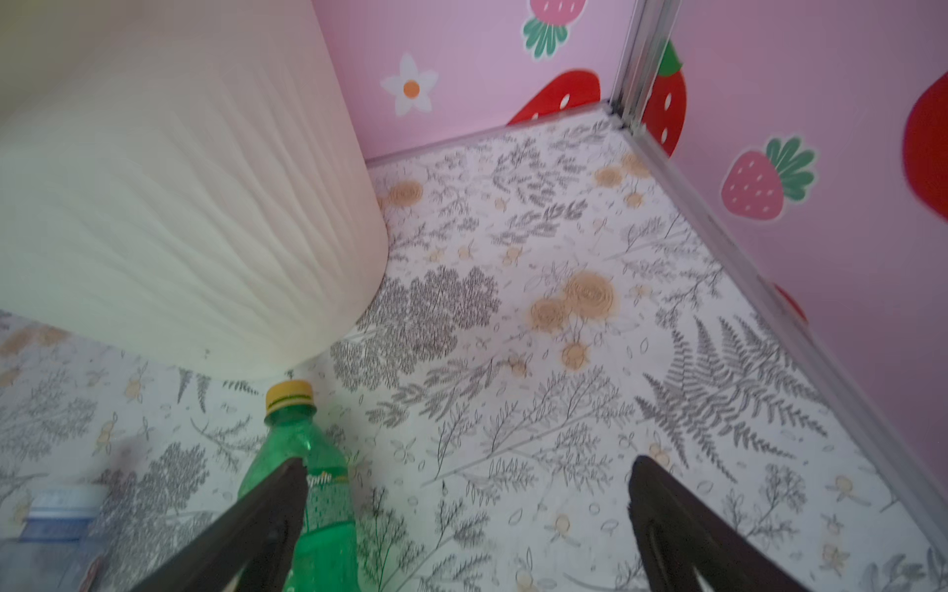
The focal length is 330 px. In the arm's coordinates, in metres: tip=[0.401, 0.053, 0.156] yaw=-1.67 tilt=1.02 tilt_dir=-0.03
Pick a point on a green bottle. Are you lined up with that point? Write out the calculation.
Green bottle: at (324, 570)
Where the gripper would land if lowered straight down: (491, 493)
Offset right in the image ≈ -0.087 m
Offset up in the image ≈ -0.033 m
Image right, in the arm's axes = (cos(yaw), sin(yaw)) = (cos(-1.67), sin(-1.67)) = (-0.099, -0.995)
Image up, in the arm's axes = (-sin(yaw), cos(yaw)) = (0.995, -0.099)
Move = offset right · image right + offset up · image up = -0.087 · (-0.099, -0.995) + (-0.033) · (0.995, -0.099) = (-0.024, 0.090) m
New position = tip + move = (0.401, 0.053) + (-0.024, 0.090) = (0.377, 0.143) m
Length of the move = √((-0.024)² + 0.090²) = 0.093 m
Lined up (within 0.02 m)? 0.093 ≥ 0.02, so no
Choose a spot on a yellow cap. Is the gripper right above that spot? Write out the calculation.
Yellow cap: at (288, 393)
Where the gripper would land if lowered straight down: (491, 493)
Offset right in the image ≈ -0.135 m
Offset up in the image ≈ 0.057 m
Image right, in the arm's axes = (cos(yaw), sin(yaw)) = (cos(-1.67), sin(-1.67)) = (-0.099, -0.995)
Image up, in the arm's axes = (-sin(yaw), cos(yaw)) = (0.995, -0.099)
Move = offset right · image right + offset up · image up = -0.135 · (-0.099, -0.995) + 0.057 · (0.995, -0.099) = (0.070, 0.129) m
New position = tip + move = (0.401, 0.053) + (0.070, 0.129) = (0.471, 0.182) m
Length of the move = √(0.070² + 0.129²) = 0.147 m
Lined up (within 0.02 m)? 0.147 ≥ 0.02, so no
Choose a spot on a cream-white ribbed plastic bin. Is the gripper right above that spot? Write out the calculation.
Cream-white ribbed plastic bin: at (192, 227)
Where the gripper would land if lowered straight down: (491, 493)
Offset right in the image ≈ -0.125 m
Offset up in the image ≈ 0.097 m
Image right, in the arm's axes = (cos(yaw), sin(yaw)) = (cos(-1.67), sin(-1.67)) = (-0.099, -0.995)
Image up, in the arm's axes = (-sin(yaw), cos(yaw)) = (0.995, -0.099)
Move = offset right · image right + offset up · image up = -0.125 · (-0.099, -0.995) + 0.097 · (0.995, -0.099) = (0.109, 0.115) m
New position = tip + move = (0.401, 0.053) + (0.109, 0.115) = (0.510, 0.168) m
Length of the move = √(0.109² + 0.115²) = 0.158 m
Lined up (within 0.02 m)? 0.158 ≥ 0.02, so no
